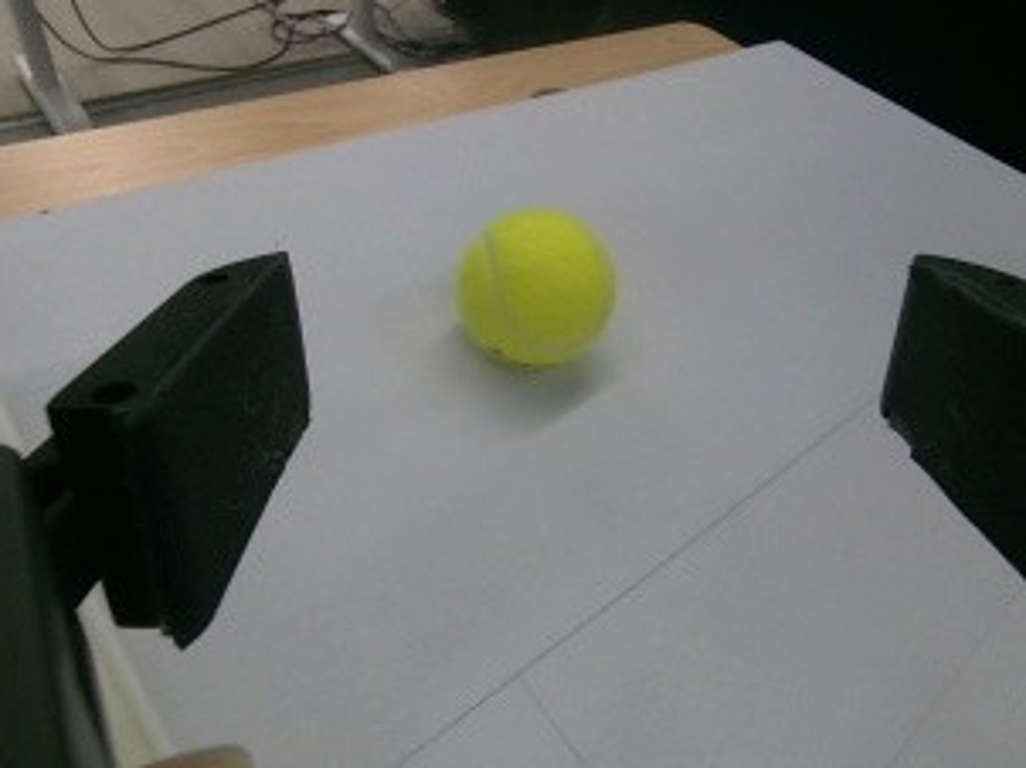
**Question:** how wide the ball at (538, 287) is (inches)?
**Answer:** Something like 2.5 inches.

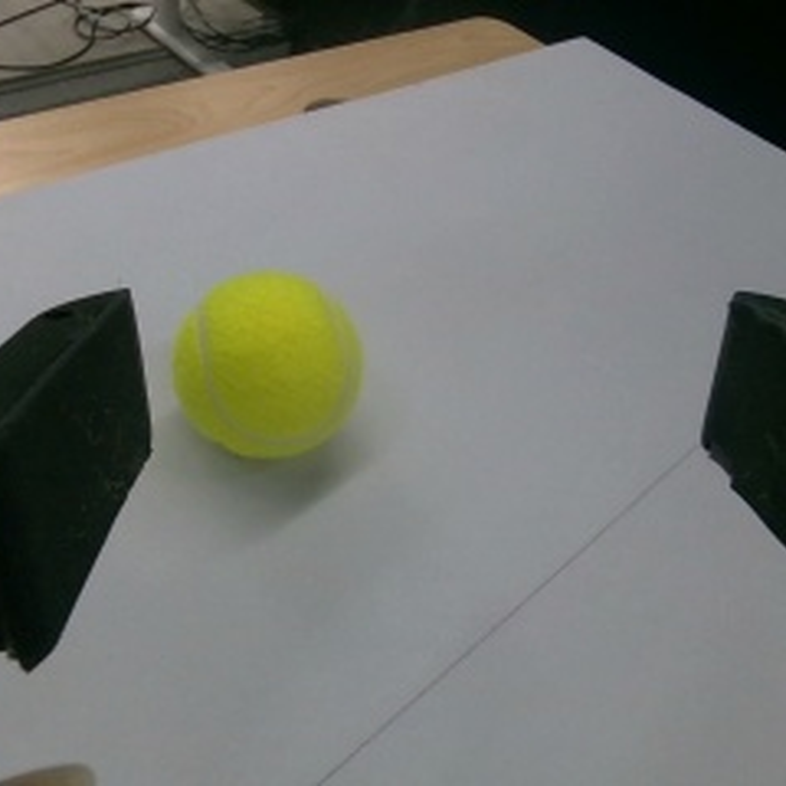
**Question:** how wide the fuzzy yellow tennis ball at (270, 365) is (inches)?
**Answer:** Something like 2.5 inches.

